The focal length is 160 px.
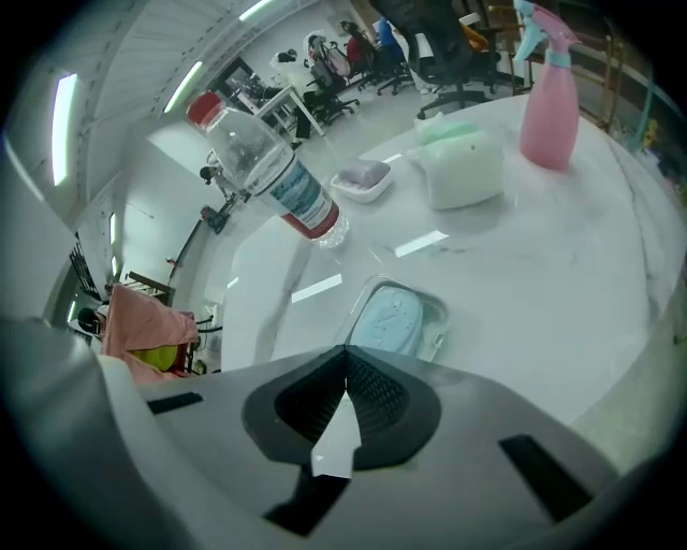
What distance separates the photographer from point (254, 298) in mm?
304

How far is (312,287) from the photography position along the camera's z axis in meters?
0.237

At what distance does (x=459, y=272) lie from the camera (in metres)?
0.145

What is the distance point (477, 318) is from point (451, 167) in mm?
148

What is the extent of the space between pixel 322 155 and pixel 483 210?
1.769 metres

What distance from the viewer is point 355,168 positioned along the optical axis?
233 mm

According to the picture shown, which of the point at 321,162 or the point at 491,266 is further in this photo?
the point at 321,162

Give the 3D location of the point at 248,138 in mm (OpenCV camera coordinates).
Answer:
(-81, -109, 99)

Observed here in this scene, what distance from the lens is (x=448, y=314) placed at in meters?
0.133

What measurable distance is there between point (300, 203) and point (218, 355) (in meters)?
1.653

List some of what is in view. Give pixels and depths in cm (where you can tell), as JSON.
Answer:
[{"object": "clear soap dish", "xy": [438, 323]}, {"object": "clear bottle", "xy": [266, 163]}, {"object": "pink spray bottle", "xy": [545, 101]}, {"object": "green soap", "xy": [446, 131], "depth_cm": 12.8}, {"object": "purple soap", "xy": [363, 179], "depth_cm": 21.8}]

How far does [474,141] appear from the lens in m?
0.109

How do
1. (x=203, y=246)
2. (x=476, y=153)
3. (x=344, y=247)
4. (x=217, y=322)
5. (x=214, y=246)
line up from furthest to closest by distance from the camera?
(x=203, y=246) → (x=214, y=246) → (x=217, y=322) → (x=344, y=247) → (x=476, y=153)

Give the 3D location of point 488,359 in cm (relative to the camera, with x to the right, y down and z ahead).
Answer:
(12.3, 7.8, 10.4)

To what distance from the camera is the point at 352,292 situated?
20.0 centimetres

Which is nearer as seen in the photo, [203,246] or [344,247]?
[344,247]

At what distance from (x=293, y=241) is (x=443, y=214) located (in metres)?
0.259

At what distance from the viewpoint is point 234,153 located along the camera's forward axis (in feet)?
0.341
